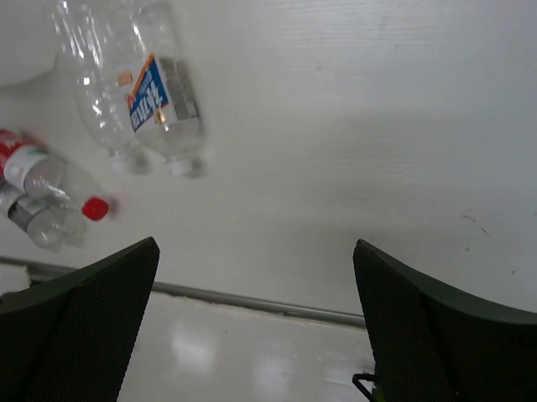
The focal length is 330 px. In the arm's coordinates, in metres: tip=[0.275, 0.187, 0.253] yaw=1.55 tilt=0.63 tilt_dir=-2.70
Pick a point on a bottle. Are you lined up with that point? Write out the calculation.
Bottle: at (49, 179)
Going straight down, the gripper lands at: (331, 154)
Offset right in the image ≈ -0.375 m
Offset up in the image ≈ -0.049 m
Image right, in the arm's axes = (cos(yaw), sin(yaw)) = (cos(1.55), sin(1.55)) = (0.021, 1.000)
Image up, in the arm's axes = (-sin(yaw), cos(yaw)) = (-1.000, 0.021)
Move = offset right × image right + offset up × image up = -0.375 × (0.021, 1.000) + (-0.049) × (-1.000, 0.021) = (0.041, -0.376) m
Goal = tip + move = (0.275, 0.187) + (0.041, -0.376) = (0.316, -0.189) m
Length of the move = √(0.041² + (-0.376)²) = 0.378 m
Lined up (within 0.02 m)? 0.378 ≥ 0.02, so no
